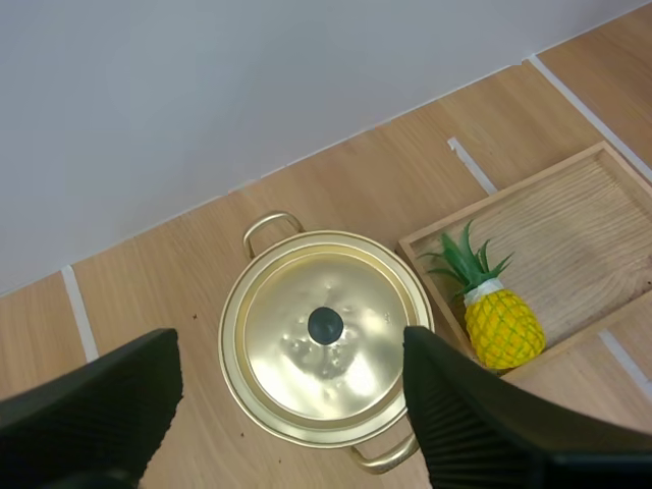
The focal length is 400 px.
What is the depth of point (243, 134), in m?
0.380
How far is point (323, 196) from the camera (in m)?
0.446
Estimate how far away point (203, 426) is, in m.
0.359
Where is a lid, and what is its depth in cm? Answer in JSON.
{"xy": [366, 350], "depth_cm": 30.8}
